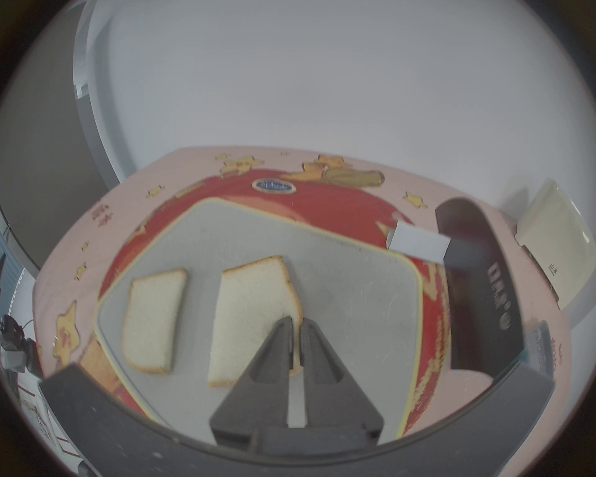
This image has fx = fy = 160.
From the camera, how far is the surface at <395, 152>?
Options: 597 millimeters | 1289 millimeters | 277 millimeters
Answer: 277 millimeters
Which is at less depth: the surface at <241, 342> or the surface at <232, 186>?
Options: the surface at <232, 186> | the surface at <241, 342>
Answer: the surface at <241, 342>
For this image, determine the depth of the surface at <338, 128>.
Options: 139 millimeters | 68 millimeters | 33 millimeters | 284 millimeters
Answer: 284 millimeters
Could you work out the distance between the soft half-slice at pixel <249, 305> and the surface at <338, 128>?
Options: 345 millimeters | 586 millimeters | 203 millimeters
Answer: 345 millimeters
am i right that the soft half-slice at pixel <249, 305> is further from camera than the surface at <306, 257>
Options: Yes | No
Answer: No
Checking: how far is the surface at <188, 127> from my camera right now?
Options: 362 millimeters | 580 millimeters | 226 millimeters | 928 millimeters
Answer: 362 millimeters
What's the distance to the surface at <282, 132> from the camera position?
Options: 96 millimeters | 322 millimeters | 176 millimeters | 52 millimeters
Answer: 322 millimeters
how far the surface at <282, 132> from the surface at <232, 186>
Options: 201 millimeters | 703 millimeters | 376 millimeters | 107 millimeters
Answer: 201 millimeters
